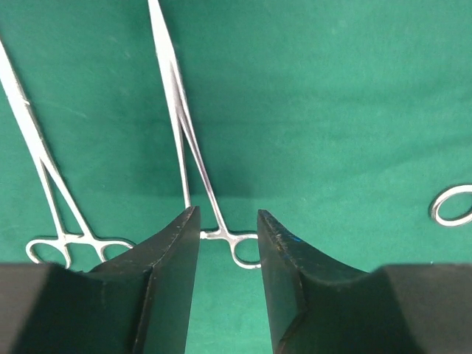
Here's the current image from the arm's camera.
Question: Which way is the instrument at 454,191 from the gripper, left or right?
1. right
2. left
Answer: 1.

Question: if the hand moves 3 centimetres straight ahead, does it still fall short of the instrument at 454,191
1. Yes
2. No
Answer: 2.

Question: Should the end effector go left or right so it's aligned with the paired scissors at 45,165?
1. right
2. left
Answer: 2.

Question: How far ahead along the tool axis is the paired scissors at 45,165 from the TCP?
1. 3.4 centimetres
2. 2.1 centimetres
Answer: 2.

